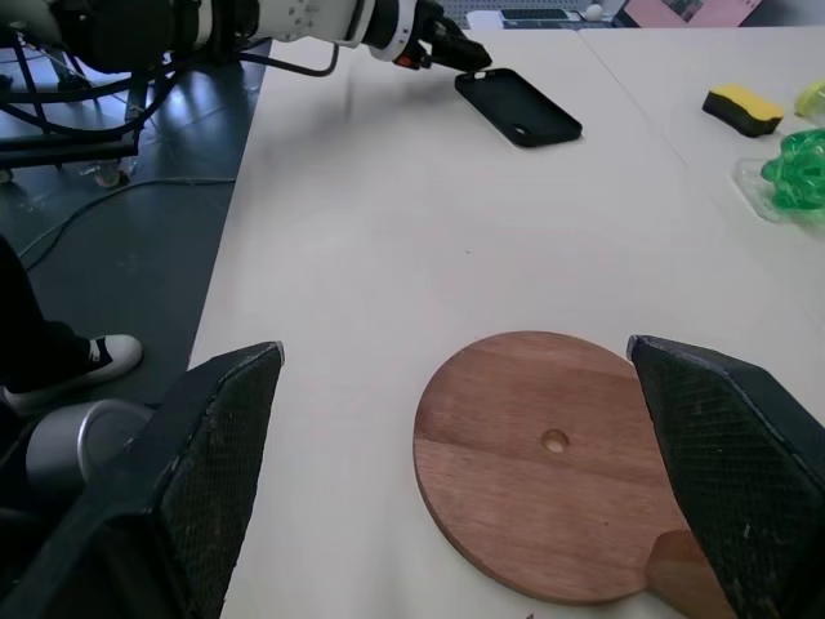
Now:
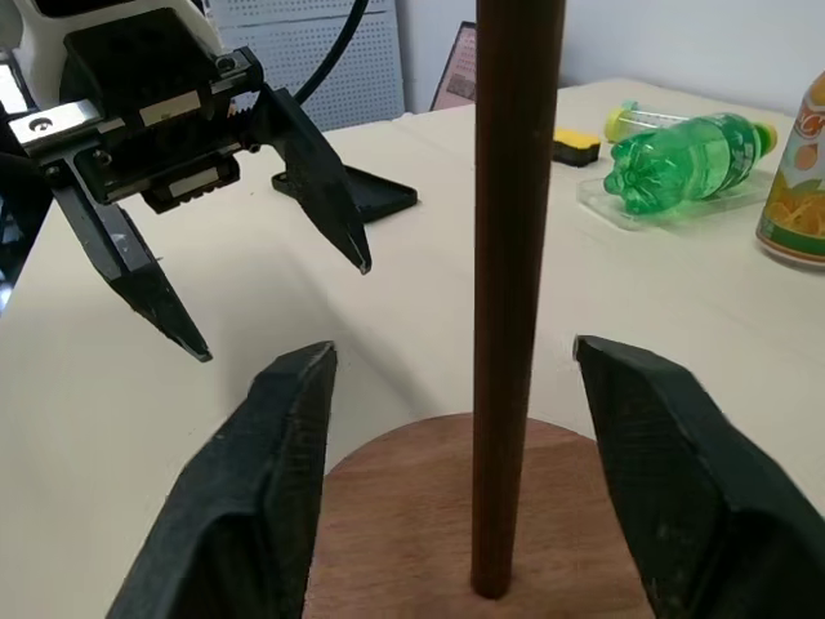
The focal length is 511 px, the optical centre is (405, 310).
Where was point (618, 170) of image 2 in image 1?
[781, 161]
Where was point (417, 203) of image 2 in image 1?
[579, 138]
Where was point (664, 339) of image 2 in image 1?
[746, 327]
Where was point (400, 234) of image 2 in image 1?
[556, 167]
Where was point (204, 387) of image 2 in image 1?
[386, 259]
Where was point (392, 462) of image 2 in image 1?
[510, 352]
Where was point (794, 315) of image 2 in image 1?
out of view
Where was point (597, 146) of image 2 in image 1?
[778, 120]
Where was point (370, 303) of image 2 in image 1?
[517, 227]
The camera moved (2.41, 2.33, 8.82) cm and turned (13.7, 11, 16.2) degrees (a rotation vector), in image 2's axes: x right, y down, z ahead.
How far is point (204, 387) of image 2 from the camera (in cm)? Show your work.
In image 1: (386, 259)
Lens distortion: small
Without the rotation = (386, 259) rotated by (-13.7, -11, -16.2) degrees = (290, 403)
Disparity in x = 290 - 204 = 86 px
Pixels from centre = 290 - 405 = -115 px
Depth = (focal length · move right - pixels from centre · move ahead) / disparity = (511 · 2.41 - (-115) · 8.82) / 86 = (1231.51 - (-1014.3)) / 86 = 2245.81 / 86 = 26.1 cm
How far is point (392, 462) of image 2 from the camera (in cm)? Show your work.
In image 1: (510, 352)
Lens distortion: small
Without the rotation = (510, 352) rotated by (-13.7, -11, -16.2) degrees = (439, 458)
Disparity in x = 439 - 392 = 47 px
Pixels from centre = 439 - 405 = 34 px
Depth = (focal length · move right - pixels from centre · move ahead) / disparity = (511 · 2.41 - 34 · 8.82) / 47 = (1231.51 - 299.88) / 47 = 931.63 / 47 = 19.8 cm
